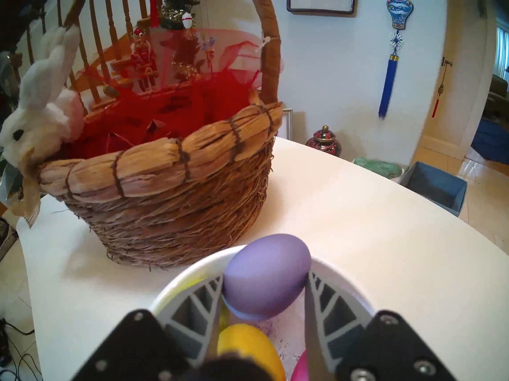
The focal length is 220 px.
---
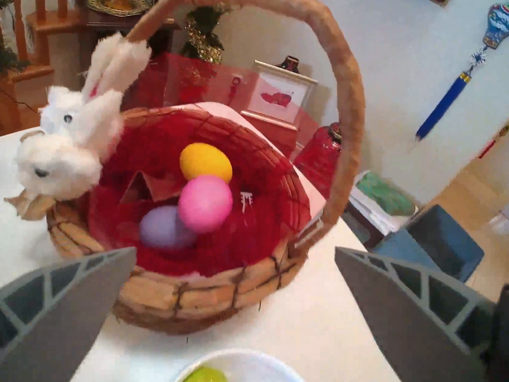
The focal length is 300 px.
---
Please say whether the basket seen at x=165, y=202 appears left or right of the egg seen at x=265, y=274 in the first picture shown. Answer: left
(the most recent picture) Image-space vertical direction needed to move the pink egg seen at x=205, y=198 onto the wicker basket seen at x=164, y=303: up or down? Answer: down
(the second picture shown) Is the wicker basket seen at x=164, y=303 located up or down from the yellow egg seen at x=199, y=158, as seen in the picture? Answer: down
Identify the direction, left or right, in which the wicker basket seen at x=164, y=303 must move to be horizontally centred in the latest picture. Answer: right
